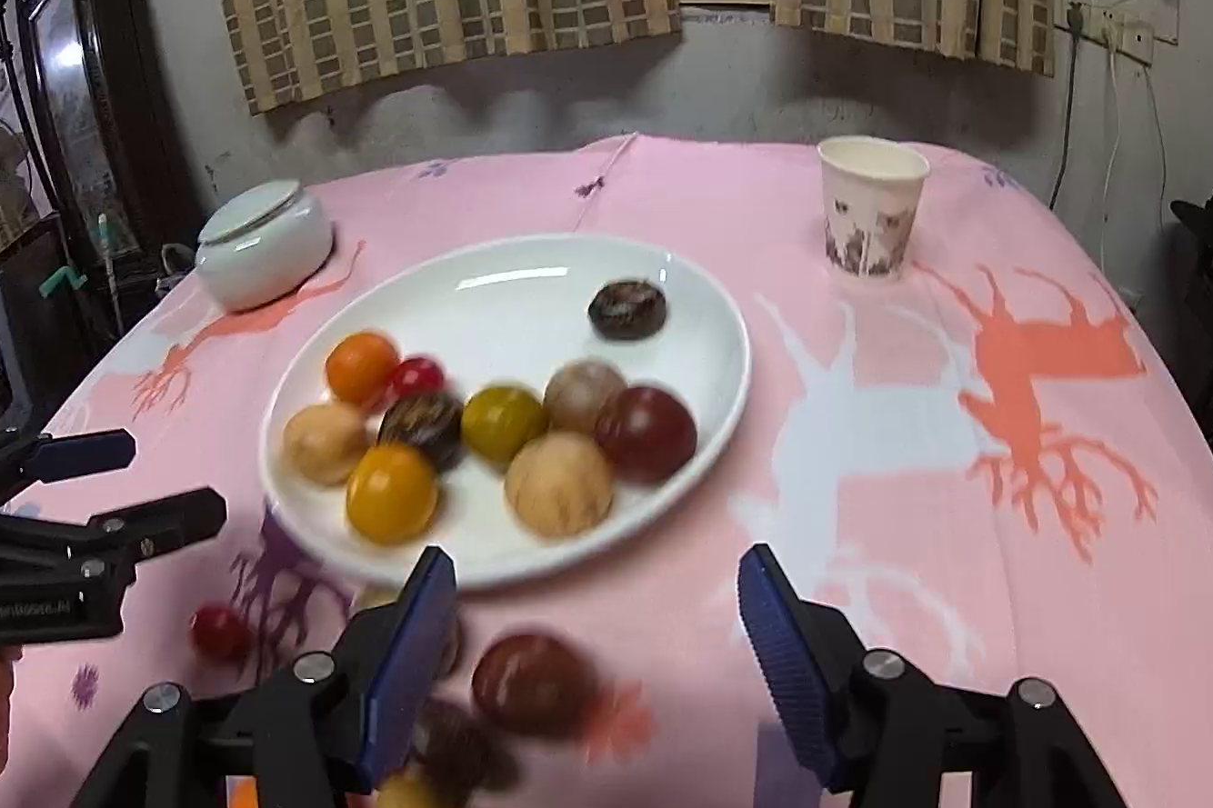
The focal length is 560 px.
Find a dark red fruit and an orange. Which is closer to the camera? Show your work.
Dark red fruit: pixel (645, 431), depth ≈ 21.2 cm
Orange: pixel (363, 366), depth ≈ 27.3 cm
Comparison: 21.2 < 27.3
Closer to the camera: dark red fruit
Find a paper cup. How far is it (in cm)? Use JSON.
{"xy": [870, 211], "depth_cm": 28.4}
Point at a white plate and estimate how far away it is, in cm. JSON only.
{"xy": [517, 293], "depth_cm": 35.3}
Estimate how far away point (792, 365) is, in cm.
28.3
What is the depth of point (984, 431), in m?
0.223
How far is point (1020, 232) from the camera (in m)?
0.346
